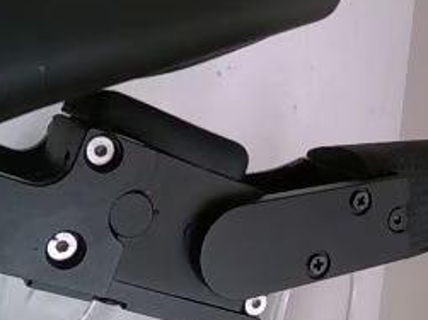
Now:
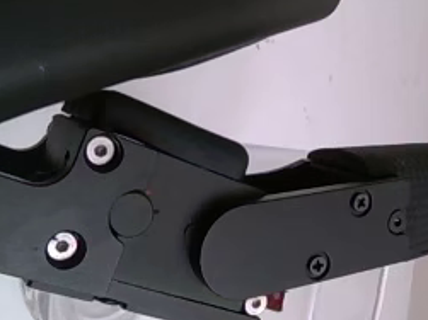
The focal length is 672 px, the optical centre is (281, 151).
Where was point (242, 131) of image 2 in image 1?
hidden
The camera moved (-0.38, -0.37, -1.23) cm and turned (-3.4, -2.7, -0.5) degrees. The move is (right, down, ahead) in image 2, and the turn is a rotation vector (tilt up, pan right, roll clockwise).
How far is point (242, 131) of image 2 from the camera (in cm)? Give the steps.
In image 1: hidden, so can't triangulate
Estimated depth ≈ 28.3 cm
